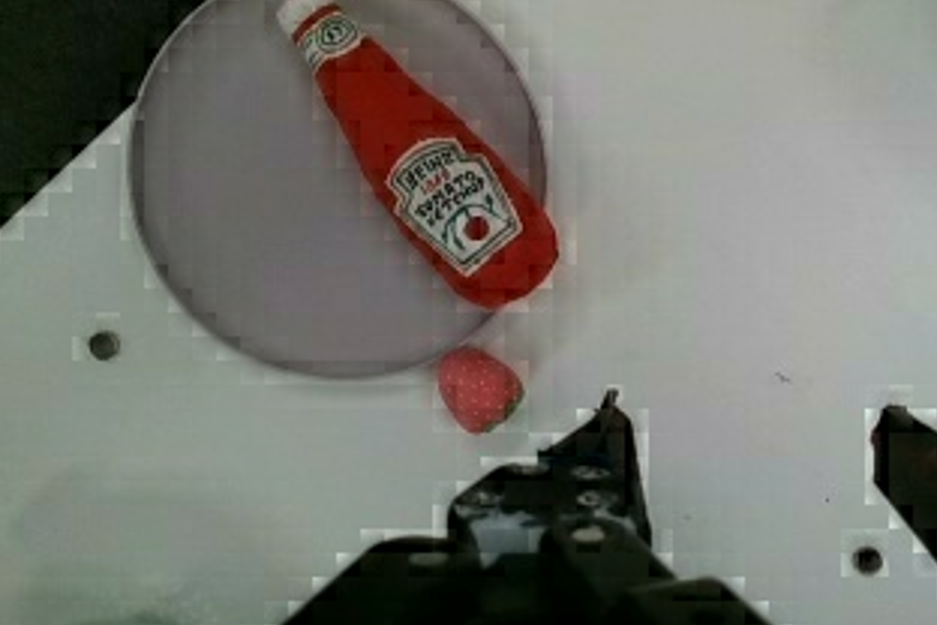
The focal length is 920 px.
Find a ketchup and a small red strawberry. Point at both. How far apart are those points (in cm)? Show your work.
Ketchup: at (424, 178), depth ≈ 48.8 cm
Small red strawberry: at (479, 389), depth ≈ 51.7 cm
Offset across the image ≈ 11.7 cm
Depth offset = 51.7 - 48.8 = 2.9 cm
Distance = sqrt(offset across the image^2 + depth offset^2) = sqrt(11.7^2 + 2.9^2) = 12.1 cm
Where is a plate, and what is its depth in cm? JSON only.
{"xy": [229, 244], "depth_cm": 54.4}
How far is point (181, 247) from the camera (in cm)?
54.0
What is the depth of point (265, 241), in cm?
54.7
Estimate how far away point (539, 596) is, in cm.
10.2
